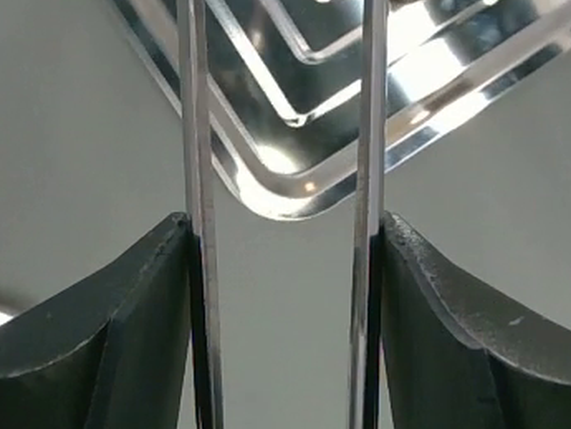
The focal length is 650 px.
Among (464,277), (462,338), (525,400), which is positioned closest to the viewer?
(525,400)

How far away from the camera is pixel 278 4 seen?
306 mm

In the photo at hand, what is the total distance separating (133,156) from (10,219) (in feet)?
0.219

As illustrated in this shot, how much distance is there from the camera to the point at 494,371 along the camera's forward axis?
66 mm

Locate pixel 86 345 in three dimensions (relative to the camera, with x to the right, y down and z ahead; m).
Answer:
(-0.023, 0.015, 0.077)

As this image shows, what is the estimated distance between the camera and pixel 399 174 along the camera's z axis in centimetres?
33.5

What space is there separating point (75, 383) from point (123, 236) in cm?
26.0

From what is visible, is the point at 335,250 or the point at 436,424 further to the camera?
the point at 335,250

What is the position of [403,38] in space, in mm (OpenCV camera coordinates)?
(59, -88, 318)

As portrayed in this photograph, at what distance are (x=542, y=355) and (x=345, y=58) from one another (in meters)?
0.261

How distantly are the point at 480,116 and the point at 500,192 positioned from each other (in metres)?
0.043

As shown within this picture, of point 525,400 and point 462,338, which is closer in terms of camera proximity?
point 525,400

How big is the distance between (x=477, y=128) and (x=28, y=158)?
22.6 centimetres

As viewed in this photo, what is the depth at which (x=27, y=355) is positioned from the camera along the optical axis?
73 millimetres

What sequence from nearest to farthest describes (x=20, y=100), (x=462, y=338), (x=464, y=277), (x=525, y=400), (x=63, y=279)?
(x=525, y=400) → (x=462, y=338) → (x=464, y=277) → (x=20, y=100) → (x=63, y=279)

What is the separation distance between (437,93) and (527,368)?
278 mm

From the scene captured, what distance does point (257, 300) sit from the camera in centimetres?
34.1

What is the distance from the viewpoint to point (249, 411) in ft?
1.166

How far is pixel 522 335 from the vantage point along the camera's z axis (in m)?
0.081

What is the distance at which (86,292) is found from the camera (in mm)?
99

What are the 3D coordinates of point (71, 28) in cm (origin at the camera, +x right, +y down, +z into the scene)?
(-10.1, -8.8, 29.7)

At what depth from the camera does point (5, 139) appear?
0.305 m

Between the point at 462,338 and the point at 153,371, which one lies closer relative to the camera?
the point at 462,338
